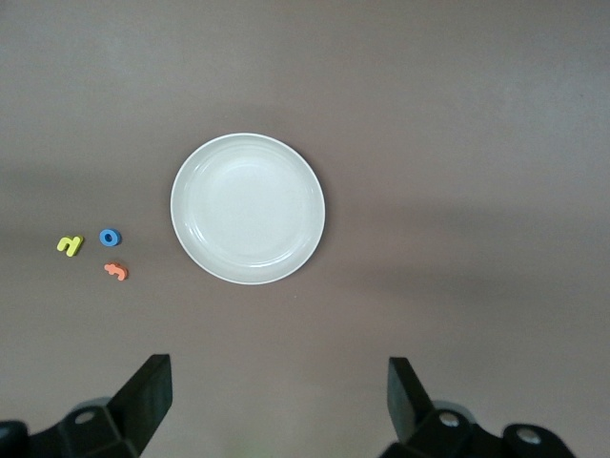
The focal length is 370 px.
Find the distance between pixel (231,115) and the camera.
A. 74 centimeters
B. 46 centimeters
B. 46 centimeters
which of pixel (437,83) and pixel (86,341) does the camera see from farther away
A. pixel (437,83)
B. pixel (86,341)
B. pixel (86,341)
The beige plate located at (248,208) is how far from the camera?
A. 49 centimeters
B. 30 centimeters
A. 49 centimeters
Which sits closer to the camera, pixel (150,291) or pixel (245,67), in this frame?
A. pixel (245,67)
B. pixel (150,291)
A. pixel (245,67)
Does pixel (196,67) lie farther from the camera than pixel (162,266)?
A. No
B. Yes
A. No
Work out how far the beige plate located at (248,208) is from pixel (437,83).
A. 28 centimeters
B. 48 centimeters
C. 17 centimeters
A. 28 centimeters
